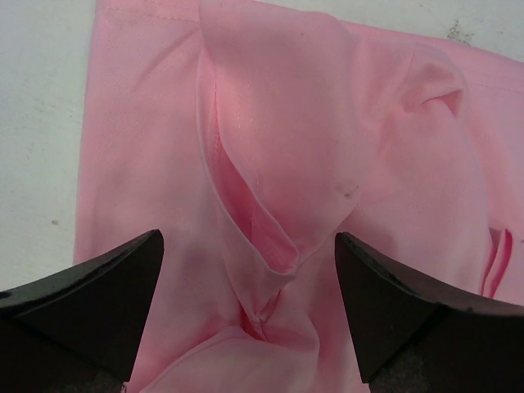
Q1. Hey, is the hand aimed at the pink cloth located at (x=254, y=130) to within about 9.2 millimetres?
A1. Nope

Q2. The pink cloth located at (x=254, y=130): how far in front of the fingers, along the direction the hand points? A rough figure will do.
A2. 0.05 metres

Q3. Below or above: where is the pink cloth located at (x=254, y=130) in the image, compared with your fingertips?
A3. Above

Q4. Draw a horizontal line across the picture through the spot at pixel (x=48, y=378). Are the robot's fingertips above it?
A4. Yep

